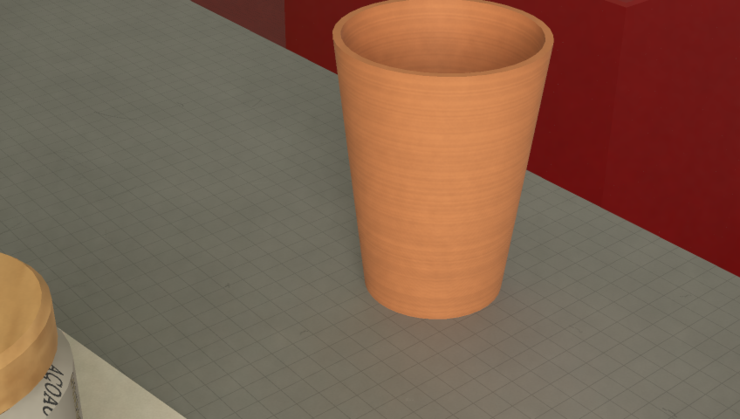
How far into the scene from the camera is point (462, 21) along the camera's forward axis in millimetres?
444

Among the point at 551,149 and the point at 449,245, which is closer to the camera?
the point at 449,245

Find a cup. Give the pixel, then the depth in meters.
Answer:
[438, 144], 0.390 meters

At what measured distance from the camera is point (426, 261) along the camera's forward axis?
1.385ft

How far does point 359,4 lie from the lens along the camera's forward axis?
1775mm

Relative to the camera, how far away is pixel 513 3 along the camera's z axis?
150.7 cm

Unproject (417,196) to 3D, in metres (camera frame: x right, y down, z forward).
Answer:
(0.017, -0.005, 0.405)

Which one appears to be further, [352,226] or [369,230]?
[352,226]

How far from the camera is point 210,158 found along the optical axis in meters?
0.557

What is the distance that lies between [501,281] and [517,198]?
4.2cm

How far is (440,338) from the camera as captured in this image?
42.8 centimetres

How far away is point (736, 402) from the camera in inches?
15.59

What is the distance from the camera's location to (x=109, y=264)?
0.472 metres

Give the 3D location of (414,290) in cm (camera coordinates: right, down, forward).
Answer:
(1.7, 3.1, 43.2)

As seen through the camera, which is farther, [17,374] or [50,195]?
[50,195]

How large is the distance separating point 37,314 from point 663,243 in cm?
31.0

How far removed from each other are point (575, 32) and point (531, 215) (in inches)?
38.33

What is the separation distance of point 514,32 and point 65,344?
227 millimetres
